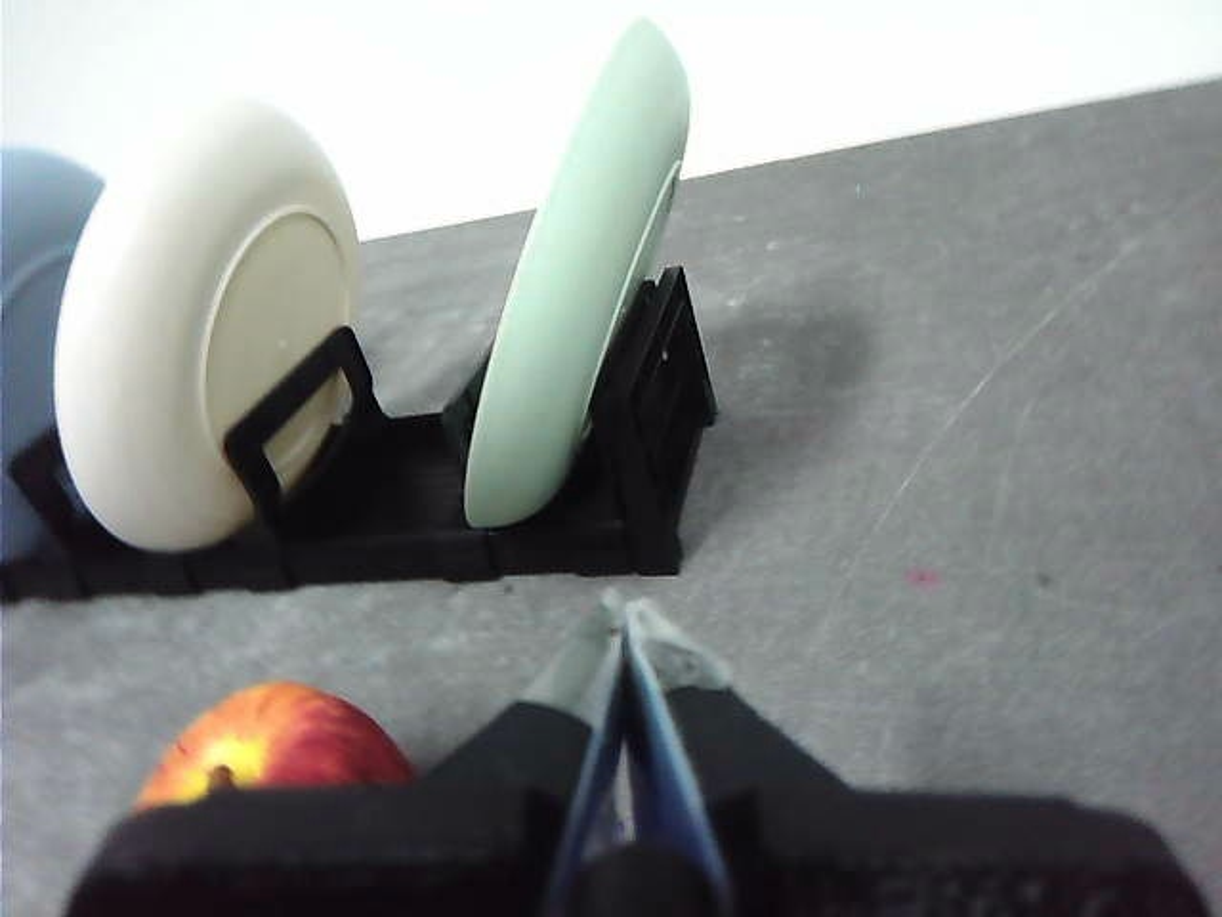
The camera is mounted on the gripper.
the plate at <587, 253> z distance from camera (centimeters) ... 25
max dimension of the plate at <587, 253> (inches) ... 7
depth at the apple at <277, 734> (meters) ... 0.22
